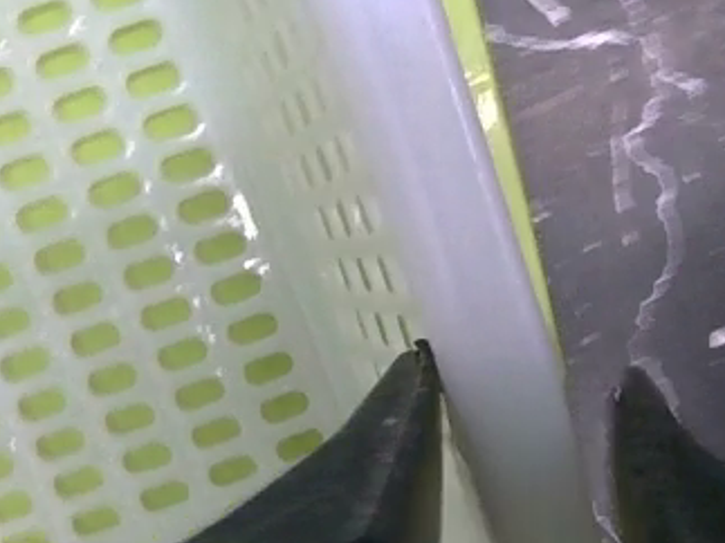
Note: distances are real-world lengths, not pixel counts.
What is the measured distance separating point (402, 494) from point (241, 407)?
0.12 metres

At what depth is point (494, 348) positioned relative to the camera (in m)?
0.12

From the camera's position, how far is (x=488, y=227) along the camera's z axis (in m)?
0.12

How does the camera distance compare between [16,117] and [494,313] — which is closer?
[494,313]

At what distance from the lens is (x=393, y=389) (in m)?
0.13

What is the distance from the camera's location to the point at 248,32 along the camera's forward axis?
0.602 feet

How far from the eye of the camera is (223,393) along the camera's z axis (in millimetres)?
214

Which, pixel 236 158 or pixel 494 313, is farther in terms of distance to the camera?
pixel 236 158

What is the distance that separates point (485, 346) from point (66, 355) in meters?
0.12

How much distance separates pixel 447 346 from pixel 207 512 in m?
0.11

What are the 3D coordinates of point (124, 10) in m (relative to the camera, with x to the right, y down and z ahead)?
(-0.046, -0.052, 0.204)

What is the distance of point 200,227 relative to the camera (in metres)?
0.21

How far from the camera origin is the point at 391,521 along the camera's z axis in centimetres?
8.7

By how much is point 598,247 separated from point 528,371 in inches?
4.22

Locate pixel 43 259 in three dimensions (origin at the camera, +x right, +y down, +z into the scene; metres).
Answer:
(-0.063, -0.003, 0.212)

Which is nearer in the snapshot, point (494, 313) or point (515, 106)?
point (494, 313)

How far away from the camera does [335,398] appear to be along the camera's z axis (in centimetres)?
20.8

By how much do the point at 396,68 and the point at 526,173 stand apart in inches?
4.20

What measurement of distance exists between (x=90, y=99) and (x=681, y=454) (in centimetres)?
14.9

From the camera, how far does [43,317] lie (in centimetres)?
21.4

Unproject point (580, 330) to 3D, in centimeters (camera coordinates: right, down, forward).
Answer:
(5.2, 1.4, 22.6)
